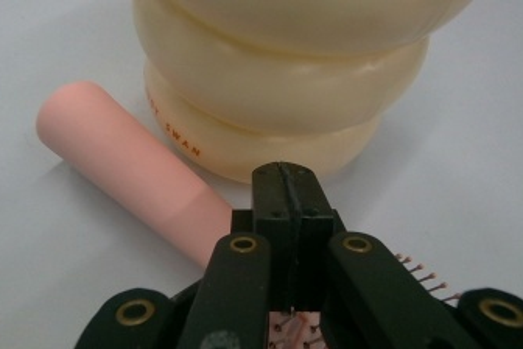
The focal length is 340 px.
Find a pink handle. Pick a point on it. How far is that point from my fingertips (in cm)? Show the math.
Where the fingertips would meet: at (275, 206), depth ≈ 11.2 cm
Pink handle: at (125, 167), depth ≈ 11.6 cm
Forward = object depth − fingertip depth = 11.6 − 11.2 = 0.4 cm
Right of the fingertips ≈ -5.1 cm
Down from the fingertips ≈ -1.3 cm
Total distance = √(forward² + right² + down²) = √(0.4² + (-5.1)² + (-1.3)²) = 5.3 cm
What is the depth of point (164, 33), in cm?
9.7
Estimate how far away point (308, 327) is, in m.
0.092
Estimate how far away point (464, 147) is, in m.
0.167
